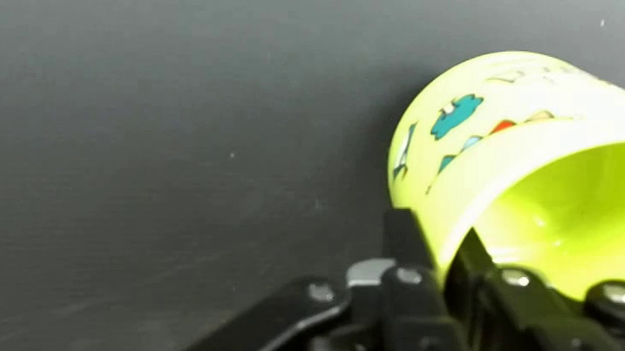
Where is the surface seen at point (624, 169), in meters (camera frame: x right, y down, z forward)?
(0.103, -0.002, 0.204)

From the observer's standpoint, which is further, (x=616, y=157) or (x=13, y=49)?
(x=13, y=49)

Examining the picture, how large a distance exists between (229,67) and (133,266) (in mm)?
97

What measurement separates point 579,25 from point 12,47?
0.22 metres

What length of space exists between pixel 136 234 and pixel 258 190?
5.7 cm

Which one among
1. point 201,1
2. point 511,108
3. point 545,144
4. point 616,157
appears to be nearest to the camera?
point 545,144

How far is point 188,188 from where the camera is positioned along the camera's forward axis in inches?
10.36

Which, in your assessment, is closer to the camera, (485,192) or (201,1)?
(485,192)

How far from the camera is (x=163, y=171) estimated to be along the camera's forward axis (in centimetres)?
26.1

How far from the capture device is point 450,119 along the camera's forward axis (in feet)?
0.60

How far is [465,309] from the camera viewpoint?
141 millimetres

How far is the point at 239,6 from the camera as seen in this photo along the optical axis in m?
0.24

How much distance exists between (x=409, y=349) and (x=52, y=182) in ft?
0.68

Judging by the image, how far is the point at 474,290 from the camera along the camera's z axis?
0.445 ft

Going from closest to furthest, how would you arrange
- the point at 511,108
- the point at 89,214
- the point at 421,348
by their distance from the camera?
1. the point at 421,348
2. the point at 511,108
3. the point at 89,214

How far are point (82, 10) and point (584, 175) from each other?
0.20 m

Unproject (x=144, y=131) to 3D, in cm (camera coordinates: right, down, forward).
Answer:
(-6.8, -1.8, 25.6)

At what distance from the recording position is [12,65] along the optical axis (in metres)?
0.25

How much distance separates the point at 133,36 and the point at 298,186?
89mm

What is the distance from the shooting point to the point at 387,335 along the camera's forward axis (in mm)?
104

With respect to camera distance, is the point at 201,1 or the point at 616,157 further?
the point at 201,1

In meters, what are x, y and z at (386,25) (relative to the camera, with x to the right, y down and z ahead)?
(0.029, -0.059, 0.245)

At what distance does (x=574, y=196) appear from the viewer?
22.6cm
